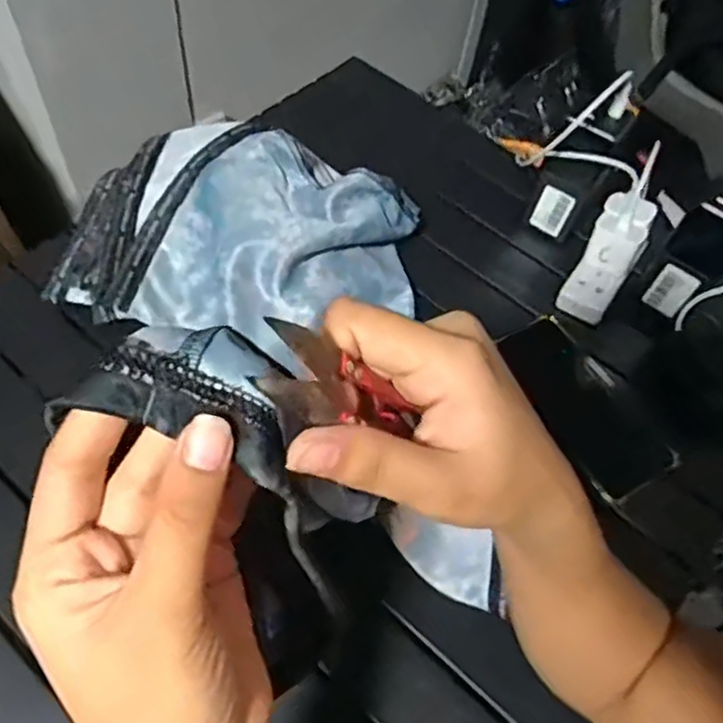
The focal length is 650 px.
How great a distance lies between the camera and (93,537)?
0.616 ft

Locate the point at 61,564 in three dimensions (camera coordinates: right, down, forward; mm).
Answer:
(-83, 56, 180)

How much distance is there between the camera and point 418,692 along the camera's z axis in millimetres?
424

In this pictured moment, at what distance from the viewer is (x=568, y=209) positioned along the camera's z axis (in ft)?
2.014

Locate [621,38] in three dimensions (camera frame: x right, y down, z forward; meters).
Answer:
(0.428, -0.532, 1.082)

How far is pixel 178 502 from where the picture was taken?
0.574ft

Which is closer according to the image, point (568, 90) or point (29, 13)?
point (29, 13)

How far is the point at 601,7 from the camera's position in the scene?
1097 mm

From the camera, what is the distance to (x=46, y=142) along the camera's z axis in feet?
2.544

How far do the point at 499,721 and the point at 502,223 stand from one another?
448mm

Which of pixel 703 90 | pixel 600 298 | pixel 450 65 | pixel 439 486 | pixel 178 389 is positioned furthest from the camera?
pixel 450 65

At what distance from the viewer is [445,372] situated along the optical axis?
8.08 inches

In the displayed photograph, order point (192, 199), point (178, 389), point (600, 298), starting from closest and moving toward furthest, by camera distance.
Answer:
point (178, 389) < point (192, 199) < point (600, 298)

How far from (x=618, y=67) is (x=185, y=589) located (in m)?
1.196

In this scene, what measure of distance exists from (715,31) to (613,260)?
770 mm

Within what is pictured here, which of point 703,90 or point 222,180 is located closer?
point 222,180

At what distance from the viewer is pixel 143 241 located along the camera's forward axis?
525mm

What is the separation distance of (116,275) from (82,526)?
366 mm

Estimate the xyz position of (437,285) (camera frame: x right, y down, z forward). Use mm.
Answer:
(71, -72, 613)

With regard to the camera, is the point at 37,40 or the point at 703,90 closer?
the point at 37,40

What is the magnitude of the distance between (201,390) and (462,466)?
0.275ft

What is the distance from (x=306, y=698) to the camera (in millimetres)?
413

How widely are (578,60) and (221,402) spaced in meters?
1.241
